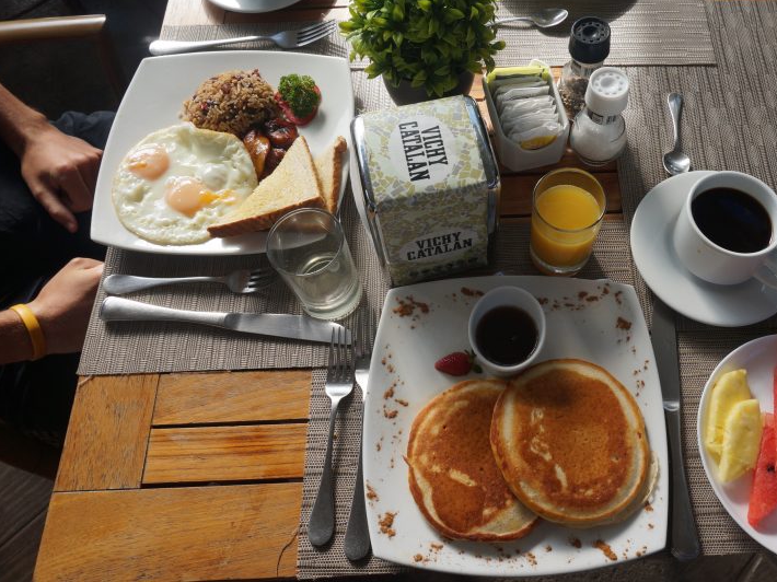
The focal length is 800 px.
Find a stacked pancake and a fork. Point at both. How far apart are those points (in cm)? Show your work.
Stacked pancake: at (531, 453), depth ≈ 63.3 cm
Fork: at (359, 507), depth ≈ 63.7 cm
Gap across the image ≈ 14.3 cm
Depth gap = 63.7 − 63.3 = 0.4 cm
Straight-line distance = √(gap across the image² + depth gap²) = √(14.3² + 0.4²) = 14.3 cm
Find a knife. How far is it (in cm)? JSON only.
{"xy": [675, 432], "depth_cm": 66.6}
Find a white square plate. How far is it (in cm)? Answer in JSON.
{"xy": [421, 382], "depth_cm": 67.6}
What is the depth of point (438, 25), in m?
0.713
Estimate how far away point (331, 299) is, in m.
0.718
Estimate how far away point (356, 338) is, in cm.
71.5
